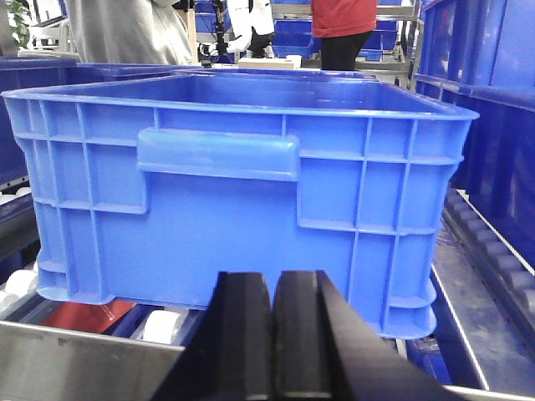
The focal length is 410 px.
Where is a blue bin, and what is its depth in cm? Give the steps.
Location: (234, 200)
Endpoints: (26, 166), (440, 212)
Span in pixels = √((440 − 26)² + (212 − 166)²) = 417 px
Physical span ≈ 28.6 cm
Depth = focal length × physical span ÷ span in pixels = 410 × 28.6 ÷ 417 = 28.1 cm
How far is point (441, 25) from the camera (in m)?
0.787
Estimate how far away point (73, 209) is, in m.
0.296
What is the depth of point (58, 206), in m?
0.291
